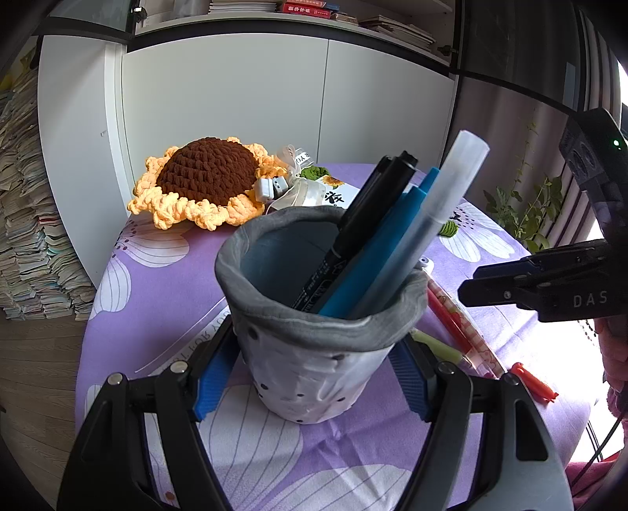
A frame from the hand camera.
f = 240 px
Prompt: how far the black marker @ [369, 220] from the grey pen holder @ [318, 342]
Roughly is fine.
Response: ~48 millimetres

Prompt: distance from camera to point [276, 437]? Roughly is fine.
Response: ~107 millimetres

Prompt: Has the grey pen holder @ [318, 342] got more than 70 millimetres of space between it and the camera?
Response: Nope

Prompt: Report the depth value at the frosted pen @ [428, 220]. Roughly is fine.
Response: ~66 millimetres

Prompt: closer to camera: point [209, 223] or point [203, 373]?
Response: Point [203, 373]

